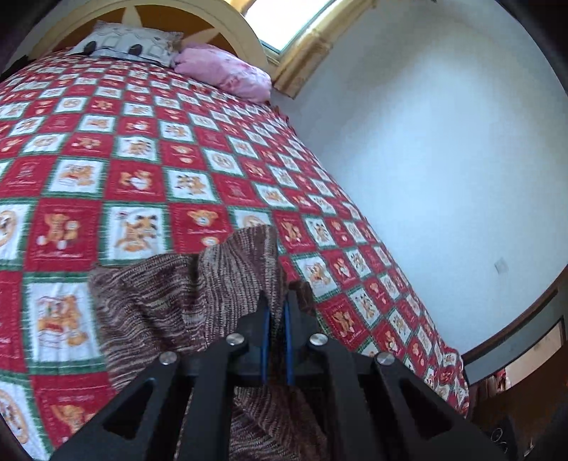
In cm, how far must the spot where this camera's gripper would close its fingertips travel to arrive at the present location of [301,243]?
28.8

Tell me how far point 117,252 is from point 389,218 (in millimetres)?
1558

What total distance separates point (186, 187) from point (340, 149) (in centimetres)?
173.9

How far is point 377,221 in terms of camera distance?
1.470 meters

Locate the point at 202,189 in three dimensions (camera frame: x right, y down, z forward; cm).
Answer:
(-12.4, -8.7, 33.8)

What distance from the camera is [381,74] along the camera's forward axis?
136.6 centimetres

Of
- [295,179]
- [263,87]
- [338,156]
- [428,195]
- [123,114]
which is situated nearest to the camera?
[123,114]

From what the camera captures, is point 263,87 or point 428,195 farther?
point 428,195

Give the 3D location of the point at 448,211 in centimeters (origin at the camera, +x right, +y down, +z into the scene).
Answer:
(109.5, -19.5, 106.7)

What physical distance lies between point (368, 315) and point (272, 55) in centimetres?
177.5

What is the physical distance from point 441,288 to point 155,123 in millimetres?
1570

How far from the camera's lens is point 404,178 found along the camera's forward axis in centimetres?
131.3

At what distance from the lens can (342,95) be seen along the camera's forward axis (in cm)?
170.4

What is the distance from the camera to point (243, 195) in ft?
1.287

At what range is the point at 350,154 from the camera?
65.26 inches

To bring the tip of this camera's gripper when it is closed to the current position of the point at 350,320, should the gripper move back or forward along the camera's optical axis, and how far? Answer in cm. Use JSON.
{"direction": "forward", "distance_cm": 20.9}

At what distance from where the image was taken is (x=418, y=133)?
1213mm

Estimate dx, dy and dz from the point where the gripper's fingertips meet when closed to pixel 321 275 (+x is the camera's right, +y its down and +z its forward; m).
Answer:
(0.080, 0.026, 0.252)

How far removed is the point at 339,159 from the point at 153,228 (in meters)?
1.798

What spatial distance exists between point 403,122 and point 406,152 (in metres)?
0.266

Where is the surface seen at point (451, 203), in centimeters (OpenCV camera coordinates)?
(111.7, -24.6, 105.2)

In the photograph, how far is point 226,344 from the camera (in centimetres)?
7.2

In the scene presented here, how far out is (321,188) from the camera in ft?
2.261

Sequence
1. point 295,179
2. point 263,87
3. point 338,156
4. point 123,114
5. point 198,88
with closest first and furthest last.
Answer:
point 123,114 < point 295,179 < point 198,88 < point 263,87 < point 338,156

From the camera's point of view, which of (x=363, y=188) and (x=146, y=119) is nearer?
(x=146, y=119)

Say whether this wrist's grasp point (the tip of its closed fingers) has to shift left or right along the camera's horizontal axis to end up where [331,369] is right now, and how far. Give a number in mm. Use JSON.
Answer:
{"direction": "right", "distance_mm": 18}

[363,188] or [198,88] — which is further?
[363,188]
